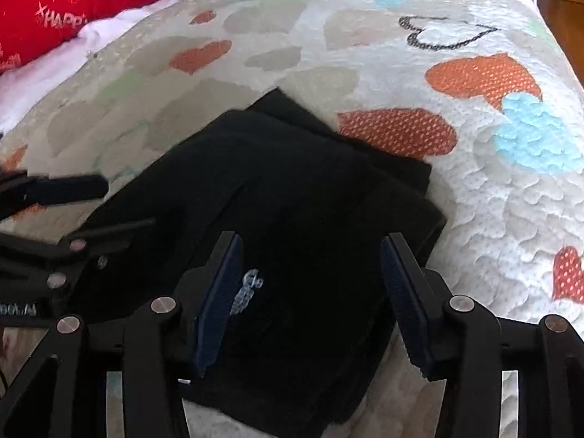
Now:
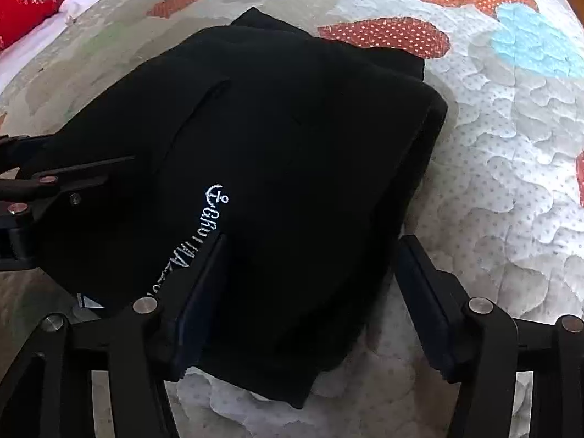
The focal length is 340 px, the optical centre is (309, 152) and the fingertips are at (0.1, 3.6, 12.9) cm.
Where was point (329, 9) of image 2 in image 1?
[347, 92]
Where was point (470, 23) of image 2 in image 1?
[477, 117]
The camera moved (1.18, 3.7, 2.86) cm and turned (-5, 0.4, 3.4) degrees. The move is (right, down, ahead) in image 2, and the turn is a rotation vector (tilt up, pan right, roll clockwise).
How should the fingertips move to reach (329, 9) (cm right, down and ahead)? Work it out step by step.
In image 1: (347, 92)
Lens distortion: too large to triangulate
Depth by eye ≈ 26.2 cm
Right of the camera ≈ 1.6 cm
Down from the camera ≈ -11.8 cm
Offset = (right, down, depth) − fingertips = (1.6, -11.8, 26.2) − (0.1, 3.6, 12.9) = (1.5, -15.4, 13.3) cm
Would closing now pinch that exact spot? no
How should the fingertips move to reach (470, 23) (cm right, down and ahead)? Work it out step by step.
In image 1: (477, 117)
Lens distortion: too large to triangulate
Depth by eye ≈ 21.9 cm
Right of the camera ≈ 11.9 cm
Down from the camera ≈ -9.6 cm
Offset = (right, down, depth) − fingertips = (11.9, -9.6, 21.9) − (0.1, 3.6, 12.9) = (11.8, -13.2, 9.0) cm
Would closing now pinch that exact spot? no
